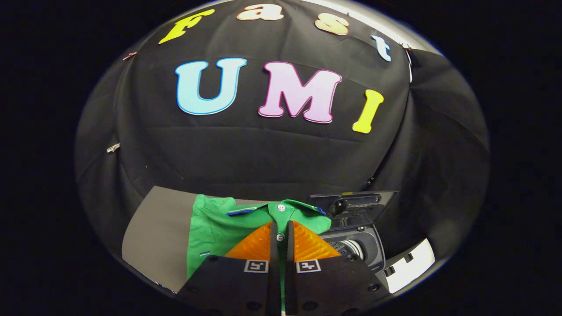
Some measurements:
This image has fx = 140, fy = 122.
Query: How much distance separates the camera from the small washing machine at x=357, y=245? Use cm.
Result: 47.4
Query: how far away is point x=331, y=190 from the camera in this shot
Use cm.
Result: 95.1
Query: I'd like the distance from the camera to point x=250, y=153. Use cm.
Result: 69.3
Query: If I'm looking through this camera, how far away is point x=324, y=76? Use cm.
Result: 52.8
